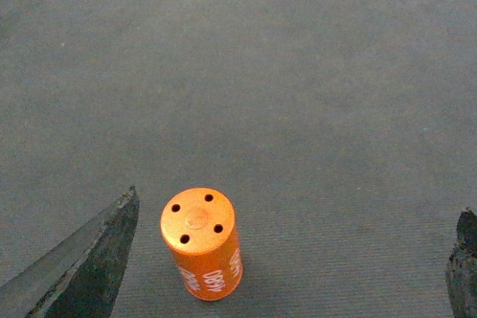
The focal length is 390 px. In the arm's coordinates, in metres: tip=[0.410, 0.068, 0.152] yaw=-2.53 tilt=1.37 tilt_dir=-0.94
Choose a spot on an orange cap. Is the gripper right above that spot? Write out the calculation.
Orange cap: pixel (198, 217)
Where the gripper would land: below the picture
Gap right in the picture ~ -0.047 m
Gap up in the picture ~ 0.073 m
Picture right, in the arm's axes = (cos(yaw), sin(yaw)) = (cos(-2.53), sin(-2.53)) = (-0.819, -0.574)
Picture up, in the arm's axes = (-sin(yaw), cos(yaw)) = (0.574, -0.819)
Move = gap right * picture right + gap up * picture up = -0.047 * (-0.819, -0.574) + 0.073 * (0.574, -0.819) = (0.080, -0.033) m
New position = tip + move = (0.410, 0.068) + (0.080, -0.033) = (0.490, 0.035) m
Length of the move = sqrt(0.080**2 + (-0.033)**2) = 0.087 m
Lined up (within 0.02 m)? 0.087 >= 0.02, so no
